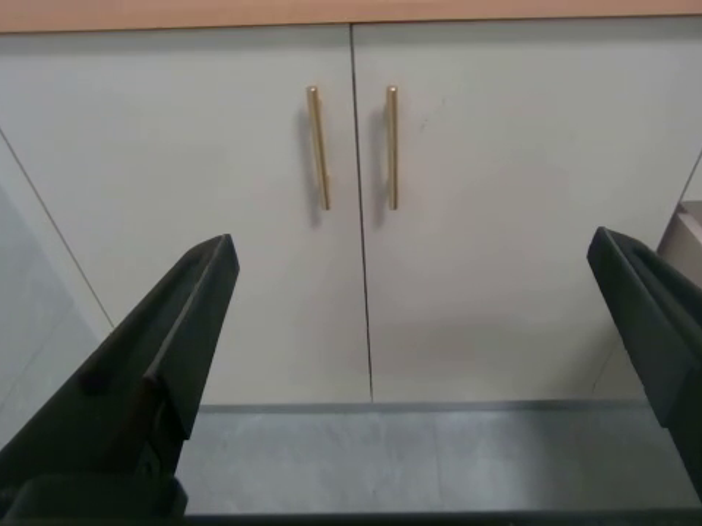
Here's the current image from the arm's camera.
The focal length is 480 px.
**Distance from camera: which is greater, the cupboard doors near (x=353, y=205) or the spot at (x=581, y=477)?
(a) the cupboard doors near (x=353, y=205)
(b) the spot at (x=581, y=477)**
b

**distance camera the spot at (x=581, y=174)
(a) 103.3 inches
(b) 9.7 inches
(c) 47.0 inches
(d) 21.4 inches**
d

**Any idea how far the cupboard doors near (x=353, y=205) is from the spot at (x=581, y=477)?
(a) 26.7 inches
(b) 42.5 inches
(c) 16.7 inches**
a

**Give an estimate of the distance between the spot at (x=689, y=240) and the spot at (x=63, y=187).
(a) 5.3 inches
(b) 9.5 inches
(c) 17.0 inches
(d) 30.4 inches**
d

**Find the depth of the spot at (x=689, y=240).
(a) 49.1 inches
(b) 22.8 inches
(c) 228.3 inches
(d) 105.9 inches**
b

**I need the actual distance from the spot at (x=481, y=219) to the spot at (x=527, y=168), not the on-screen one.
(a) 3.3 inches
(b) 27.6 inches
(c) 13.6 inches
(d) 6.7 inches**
a

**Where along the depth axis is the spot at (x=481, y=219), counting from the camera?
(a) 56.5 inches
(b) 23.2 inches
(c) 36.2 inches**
b

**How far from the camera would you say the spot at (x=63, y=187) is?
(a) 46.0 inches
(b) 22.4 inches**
b

